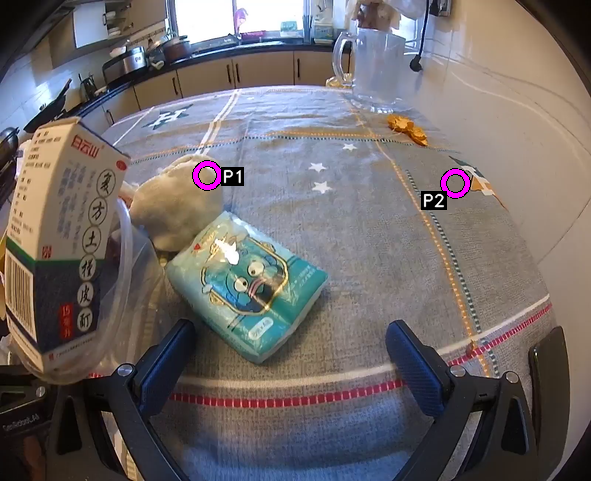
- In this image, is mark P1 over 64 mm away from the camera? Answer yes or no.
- Yes
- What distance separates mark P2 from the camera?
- ~191 mm
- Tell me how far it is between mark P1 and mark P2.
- ~242 mm
